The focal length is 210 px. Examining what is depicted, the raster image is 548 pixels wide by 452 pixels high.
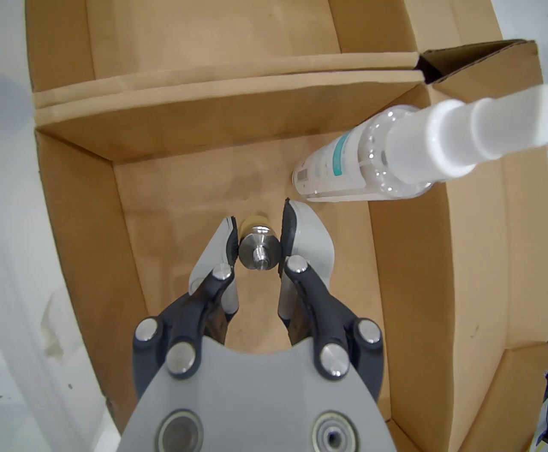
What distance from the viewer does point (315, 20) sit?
0.169m

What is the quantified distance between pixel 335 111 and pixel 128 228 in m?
0.176

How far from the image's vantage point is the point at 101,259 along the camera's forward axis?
114 millimetres

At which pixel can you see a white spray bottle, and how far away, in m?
[376,163], 0.081 m

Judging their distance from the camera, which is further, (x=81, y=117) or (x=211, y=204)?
(x=211, y=204)

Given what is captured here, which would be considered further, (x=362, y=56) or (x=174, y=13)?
(x=174, y=13)

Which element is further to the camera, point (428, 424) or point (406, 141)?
point (428, 424)

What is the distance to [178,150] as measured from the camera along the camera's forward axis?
0.155 meters

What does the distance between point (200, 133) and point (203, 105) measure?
0.034 m

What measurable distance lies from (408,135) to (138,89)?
0.378 feet

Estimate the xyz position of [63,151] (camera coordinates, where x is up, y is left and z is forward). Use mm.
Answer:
(35, 103, 100)

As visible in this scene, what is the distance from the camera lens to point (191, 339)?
0.061 m

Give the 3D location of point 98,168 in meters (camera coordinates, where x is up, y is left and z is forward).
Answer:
(0.033, 0.108, 0.130)

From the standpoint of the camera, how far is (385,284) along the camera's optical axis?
18.8cm

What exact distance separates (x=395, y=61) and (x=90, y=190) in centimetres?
19.5

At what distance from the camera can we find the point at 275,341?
0.595 feet

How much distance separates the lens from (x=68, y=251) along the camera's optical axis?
0.091m

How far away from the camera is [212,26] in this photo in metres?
0.156
